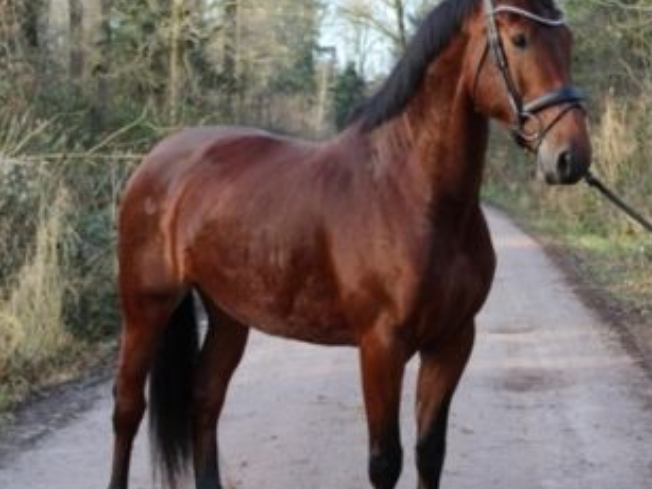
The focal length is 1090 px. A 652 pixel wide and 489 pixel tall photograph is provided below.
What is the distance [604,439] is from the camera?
600 cm

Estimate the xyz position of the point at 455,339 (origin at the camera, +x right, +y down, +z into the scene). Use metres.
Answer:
(0.48, 0.35, 3.98)

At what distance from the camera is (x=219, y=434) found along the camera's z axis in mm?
6430

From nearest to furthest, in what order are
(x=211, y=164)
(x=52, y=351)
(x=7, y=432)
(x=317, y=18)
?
1. (x=211, y=164)
2. (x=7, y=432)
3. (x=52, y=351)
4. (x=317, y=18)

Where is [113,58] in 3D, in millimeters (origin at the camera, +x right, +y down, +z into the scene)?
(-3898, -3436, 20434)

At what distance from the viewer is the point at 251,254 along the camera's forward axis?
4316 mm

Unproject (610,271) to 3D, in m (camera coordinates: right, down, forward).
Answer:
(3.61, 0.34, 13.55)

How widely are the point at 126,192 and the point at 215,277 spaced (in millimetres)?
790

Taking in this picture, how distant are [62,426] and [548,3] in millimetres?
4362

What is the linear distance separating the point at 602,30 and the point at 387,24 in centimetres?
1637

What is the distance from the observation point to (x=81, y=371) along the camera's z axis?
27.5 ft

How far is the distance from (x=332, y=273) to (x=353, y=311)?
0.18 meters

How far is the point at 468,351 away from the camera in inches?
159

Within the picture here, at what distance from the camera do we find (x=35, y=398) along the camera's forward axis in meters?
7.49

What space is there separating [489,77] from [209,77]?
61.1 feet

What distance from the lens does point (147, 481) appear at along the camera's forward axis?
5648mm

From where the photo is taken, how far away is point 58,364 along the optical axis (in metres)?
8.42

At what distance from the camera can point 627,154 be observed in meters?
17.8

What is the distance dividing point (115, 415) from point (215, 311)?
2.02 feet

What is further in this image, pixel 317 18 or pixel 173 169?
pixel 317 18

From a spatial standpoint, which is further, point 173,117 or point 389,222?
point 173,117

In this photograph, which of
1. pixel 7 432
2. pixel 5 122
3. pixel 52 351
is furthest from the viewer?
pixel 5 122

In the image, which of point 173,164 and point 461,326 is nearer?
point 461,326
